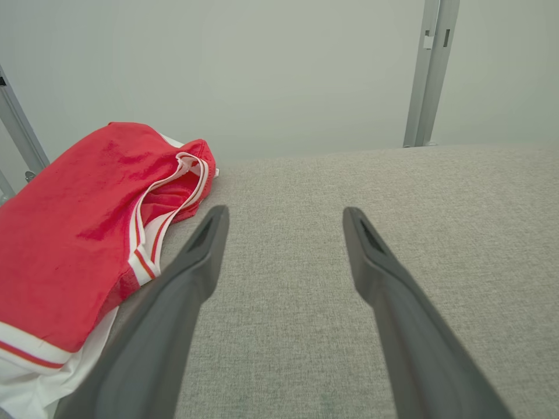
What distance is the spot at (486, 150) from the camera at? 41.2 cm
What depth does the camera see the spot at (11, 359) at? 16.5 cm
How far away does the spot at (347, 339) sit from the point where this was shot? 19.4 cm
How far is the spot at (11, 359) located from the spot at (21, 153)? 80.8 cm
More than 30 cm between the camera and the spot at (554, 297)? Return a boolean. false
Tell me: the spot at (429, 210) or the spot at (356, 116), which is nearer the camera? the spot at (429, 210)
